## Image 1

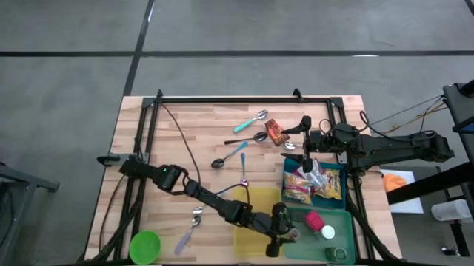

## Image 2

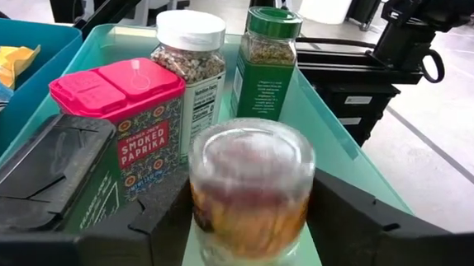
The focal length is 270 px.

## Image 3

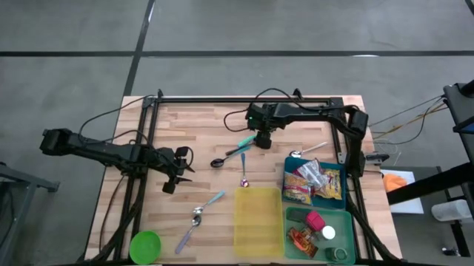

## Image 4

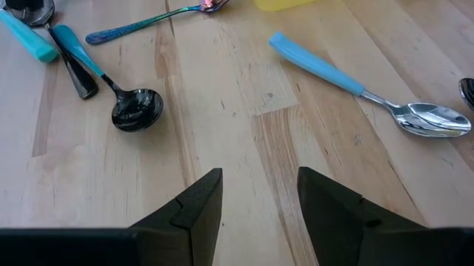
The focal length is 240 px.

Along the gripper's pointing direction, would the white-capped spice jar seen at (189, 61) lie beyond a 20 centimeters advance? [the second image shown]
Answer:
nope
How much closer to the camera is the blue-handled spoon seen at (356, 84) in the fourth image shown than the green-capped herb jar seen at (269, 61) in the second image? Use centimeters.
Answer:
3.1 centimeters
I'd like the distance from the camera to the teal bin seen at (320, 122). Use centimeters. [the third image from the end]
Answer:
about 19.8 centimeters
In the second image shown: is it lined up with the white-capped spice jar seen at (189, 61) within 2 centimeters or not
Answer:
nope
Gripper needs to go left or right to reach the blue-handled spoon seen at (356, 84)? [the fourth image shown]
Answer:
right
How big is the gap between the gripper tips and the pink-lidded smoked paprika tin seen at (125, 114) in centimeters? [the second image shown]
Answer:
about 7.1 centimeters
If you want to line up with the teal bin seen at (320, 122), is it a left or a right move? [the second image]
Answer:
right
